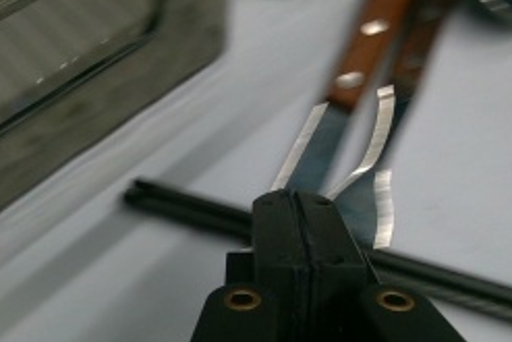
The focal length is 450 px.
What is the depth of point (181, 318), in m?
0.134
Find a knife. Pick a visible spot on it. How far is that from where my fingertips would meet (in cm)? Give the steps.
Where the fingertips would meet: pixel (289, 228), depth ≈ 11.4 cm
Knife: pixel (303, 168), depth ≈ 15.1 cm
Ahead = object depth - fingertip depth = 15.1 - 11.4 = 3.7 cm
Right of the fingertips ≈ 0.8 cm
Down from the fingertips ≈ -1.7 cm
Distance = √(ahead² + right² + down²) = √(3.7² + 0.8² + (-1.7)²) = 4.1 cm
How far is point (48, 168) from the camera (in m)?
0.144
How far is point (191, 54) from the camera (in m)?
0.157
